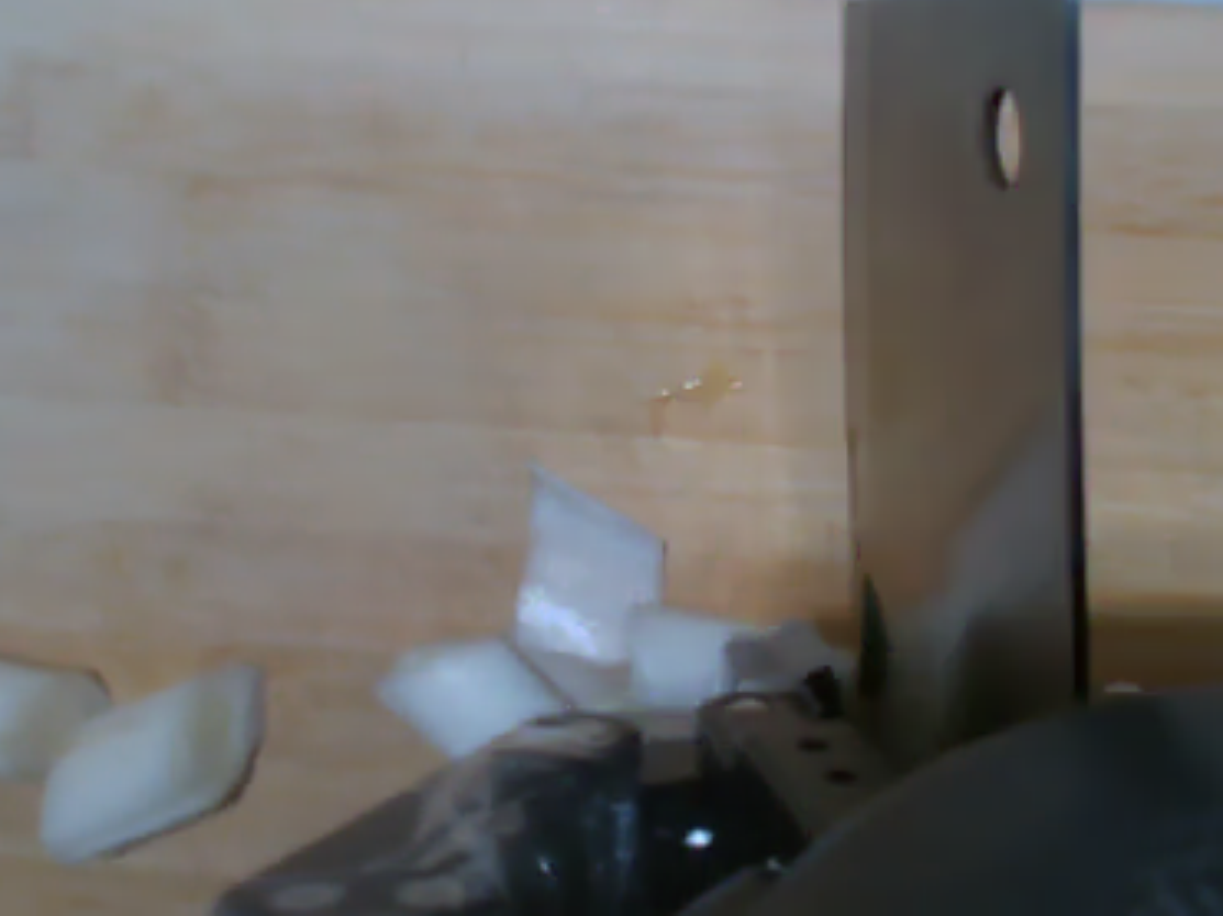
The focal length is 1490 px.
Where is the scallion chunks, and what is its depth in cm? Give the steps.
Location: (153, 752)
Opposite edges: (129, 704), (179, 826)
Size in the image = √((179 - 129)² + (826 - 704)²) = 132 px
Physical size ≈ 2.2 cm
Depth = focal length × physical size / size in the image = 1490 × 2.2 / 132 = 24.8 cm
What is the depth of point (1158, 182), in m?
0.250
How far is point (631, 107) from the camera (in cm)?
25.5
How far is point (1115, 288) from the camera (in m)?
0.250
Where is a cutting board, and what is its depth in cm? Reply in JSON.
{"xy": [301, 294], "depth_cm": 25.9}
